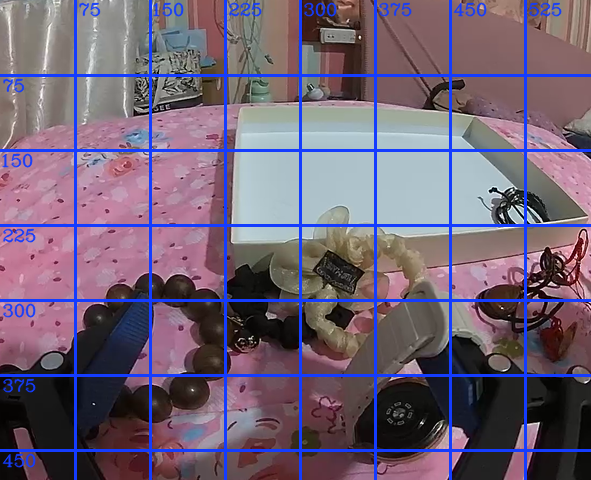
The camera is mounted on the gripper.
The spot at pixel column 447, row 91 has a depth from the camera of 1180mm.
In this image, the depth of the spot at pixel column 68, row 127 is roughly 417mm.
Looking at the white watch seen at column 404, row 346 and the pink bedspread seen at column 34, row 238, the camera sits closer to the white watch.
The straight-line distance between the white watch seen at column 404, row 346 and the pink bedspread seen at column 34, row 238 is 256mm.
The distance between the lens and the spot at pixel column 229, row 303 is 181mm.
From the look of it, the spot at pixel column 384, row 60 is 1118mm from the camera.
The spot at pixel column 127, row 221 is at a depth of 246mm.
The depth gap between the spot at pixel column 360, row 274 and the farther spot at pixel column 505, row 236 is 33mm.
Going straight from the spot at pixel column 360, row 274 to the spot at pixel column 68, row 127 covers 501mm.
